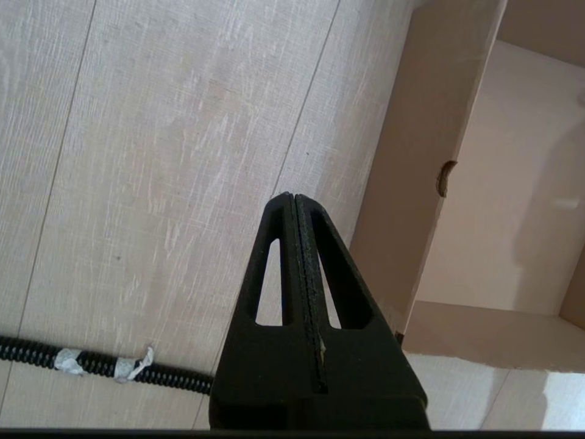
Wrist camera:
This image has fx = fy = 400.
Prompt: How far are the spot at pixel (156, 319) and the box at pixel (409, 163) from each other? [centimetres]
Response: The distance is about 29.3 centimeters.

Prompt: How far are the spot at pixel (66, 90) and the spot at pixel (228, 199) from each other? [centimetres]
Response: The distance is about 17.4 centimeters.

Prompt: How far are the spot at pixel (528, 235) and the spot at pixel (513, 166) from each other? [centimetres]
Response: The distance is about 9.0 centimeters.

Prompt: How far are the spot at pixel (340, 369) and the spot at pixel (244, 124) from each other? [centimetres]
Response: The distance is about 33.2 centimeters.

